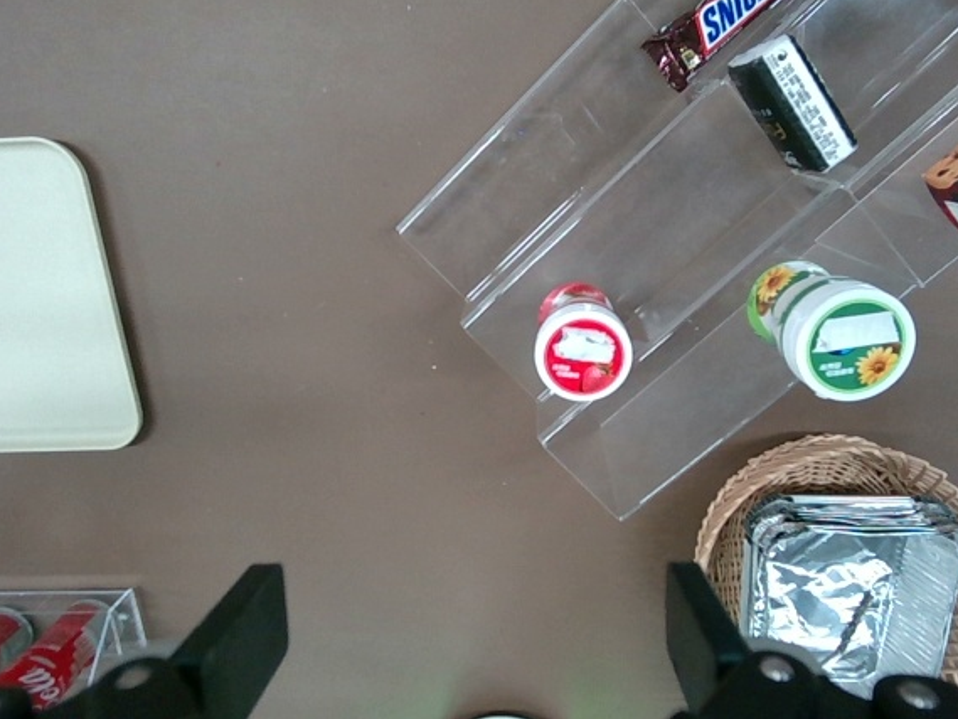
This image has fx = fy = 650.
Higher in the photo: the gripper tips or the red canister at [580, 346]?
the red canister at [580, 346]
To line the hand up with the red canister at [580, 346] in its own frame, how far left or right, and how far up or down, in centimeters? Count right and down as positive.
[4.2, -2.6]
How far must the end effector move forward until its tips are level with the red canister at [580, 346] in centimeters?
21.2
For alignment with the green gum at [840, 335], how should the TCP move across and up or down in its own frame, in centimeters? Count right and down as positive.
[15.4, -3.9]
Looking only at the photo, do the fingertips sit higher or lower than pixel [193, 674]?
higher
